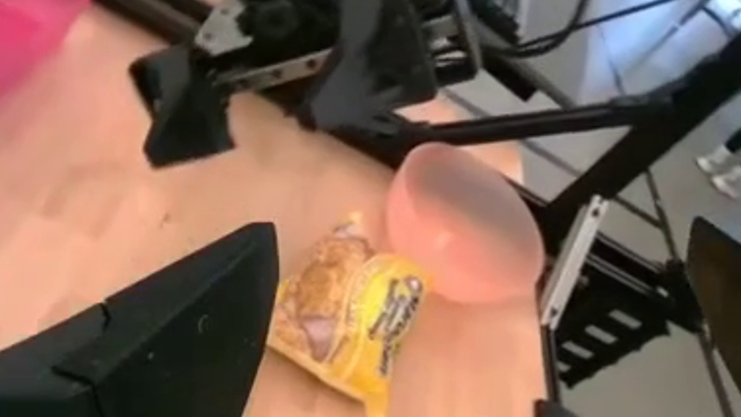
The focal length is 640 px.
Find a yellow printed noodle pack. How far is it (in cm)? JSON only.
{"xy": [346, 301], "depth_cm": 47.4}
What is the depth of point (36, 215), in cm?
42.8
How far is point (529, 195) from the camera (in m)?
0.745
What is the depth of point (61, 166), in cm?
46.5
